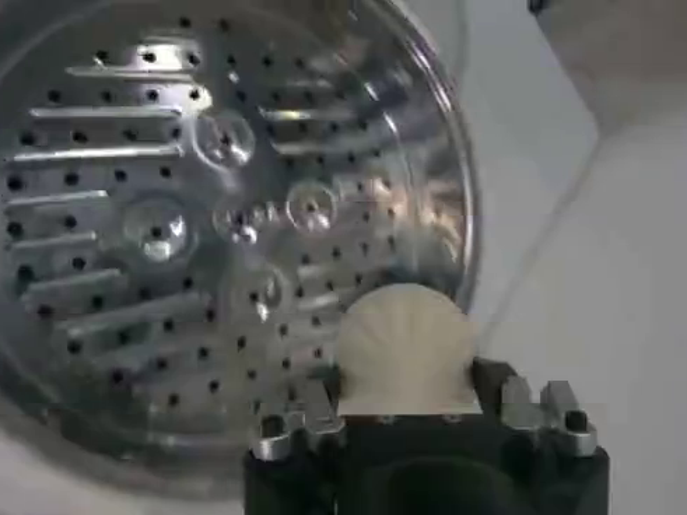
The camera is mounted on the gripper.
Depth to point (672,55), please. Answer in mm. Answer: Approx. 737 mm.
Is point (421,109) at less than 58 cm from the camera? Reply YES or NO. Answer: YES.
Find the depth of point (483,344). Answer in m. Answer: Approx. 0.580 m.
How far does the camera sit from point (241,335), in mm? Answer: Approx. 315 mm.
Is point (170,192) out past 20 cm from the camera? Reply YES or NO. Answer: YES.
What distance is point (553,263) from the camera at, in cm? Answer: Approx. 59.4 cm.
